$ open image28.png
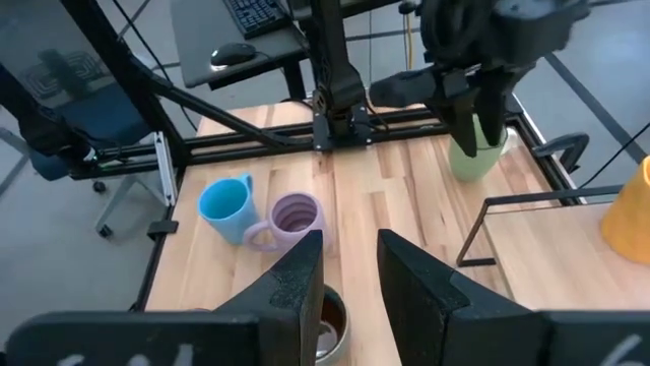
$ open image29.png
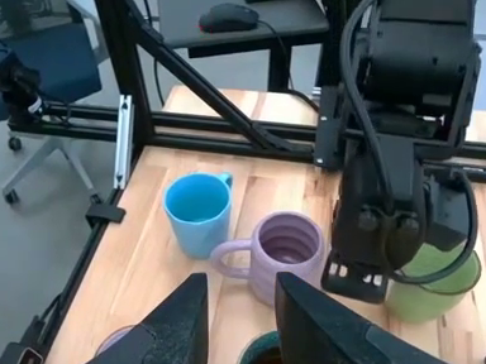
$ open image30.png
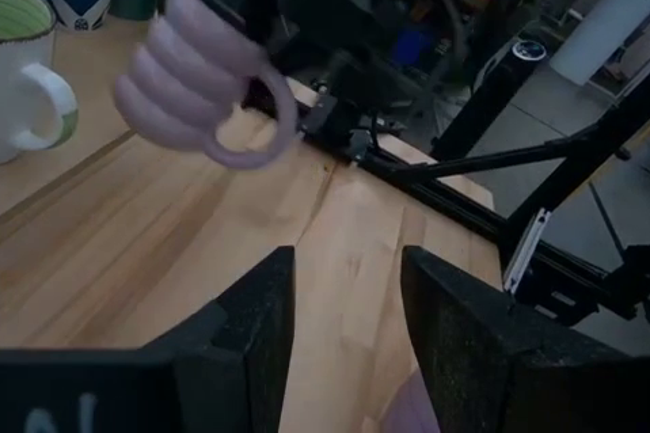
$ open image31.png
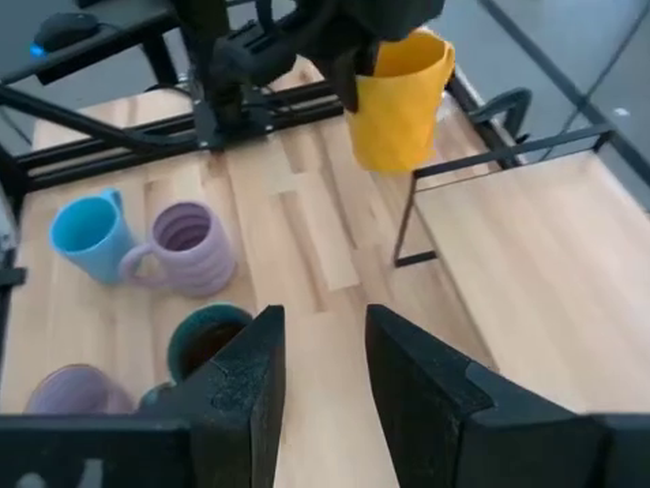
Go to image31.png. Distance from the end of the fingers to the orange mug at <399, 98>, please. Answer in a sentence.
I estimate 27.8cm.
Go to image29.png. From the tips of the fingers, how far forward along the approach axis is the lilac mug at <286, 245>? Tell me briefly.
Approx. 37.6cm.
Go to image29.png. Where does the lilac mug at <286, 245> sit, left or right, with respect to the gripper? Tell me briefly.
Easy: right.
